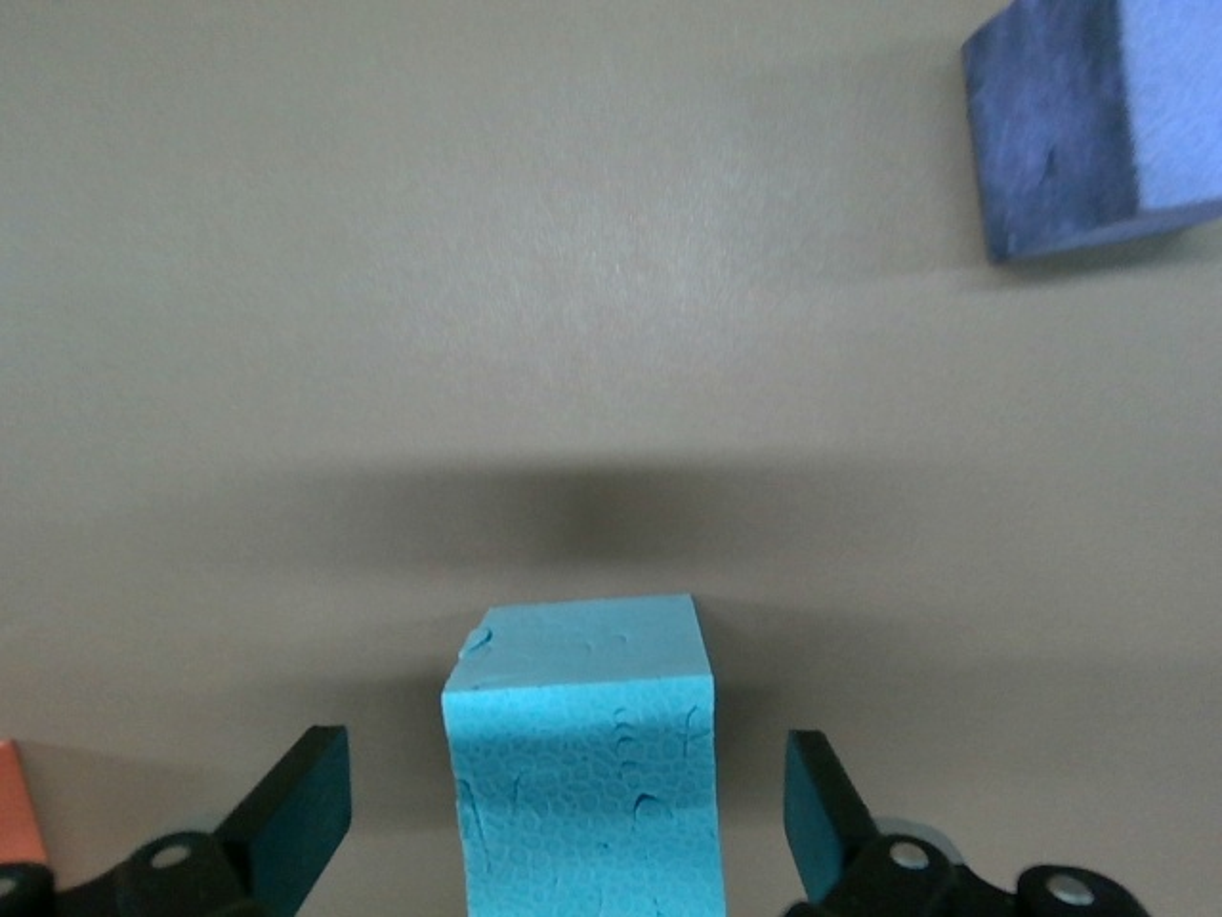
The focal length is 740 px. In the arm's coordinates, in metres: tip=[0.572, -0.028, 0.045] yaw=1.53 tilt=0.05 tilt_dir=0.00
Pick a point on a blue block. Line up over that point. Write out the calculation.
Blue block: at (581, 755)
Spot straight below the gripper: (570, 746)
Error right in the picture ≈ 0.003 m
Error up in the picture ≈ 0.002 m
Picture right, in the arm's axes = (cos(yaw), sin(yaw)) = (cos(1.53), sin(1.53)) = (0.041, 0.999)
Picture up, in the arm's axes = (-sin(yaw), cos(yaw)) = (-0.999, 0.041)
Move = error right × picture right + error up × picture up = 0.003 × (0.041, 0.999) + 0.002 × (-0.999, 0.041) = (-0.002, 0.003) m
Goal = tip + move = (0.572, -0.028) + (-0.002, 0.003) = (0.570, -0.025) m
Length of the move = √((-0.002)² + 0.003²) = 0.004 m
Already lined up (within 0.02 m)? 0.004 < 0.02, so yes
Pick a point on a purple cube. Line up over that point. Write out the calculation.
Purple cube: at (1100, 127)
Spot straight below the gripper: (570, 746)
Error right in the picture ≈ 0.116 m
Error up in the picture ≈ 0.131 m
Picture right, in the arm's axes = (cos(yaw), sin(yaw)) = (cos(1.53), sin(1.53)) = (0.041, 0.999)
Picture up, in the arm's axes = (-sin(yaw), cos(yaw)) = (-0.999, 0.041)
Move = error right × picture right + error up × picture up = 0.116 × (0.041, 0.999) + 0.131 × (-0.999, 0.041) = (-0.126, 0.121) m
Goal = tip + move = (0.572, -0.028) + (-0.126, 0.121) = (0.446, 0.093) m
Length of the move = √((-0.126)² + 0.121²) = 0.175 m
Already lined up (within 0.02 m)? 0.175 ≥ 0.02, so no
